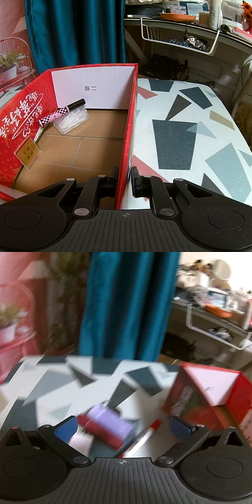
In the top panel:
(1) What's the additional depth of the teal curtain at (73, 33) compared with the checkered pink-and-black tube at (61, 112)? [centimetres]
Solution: Roughly 18 centimetres
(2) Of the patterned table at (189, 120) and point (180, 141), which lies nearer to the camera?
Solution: Point (180, 141)
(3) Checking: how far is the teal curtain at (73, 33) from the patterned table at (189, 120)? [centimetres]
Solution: Roughly 55 centimetres
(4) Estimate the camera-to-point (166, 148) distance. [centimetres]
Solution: Roughly 29 centimetres
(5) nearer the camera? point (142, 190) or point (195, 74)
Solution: Point (142, 190)
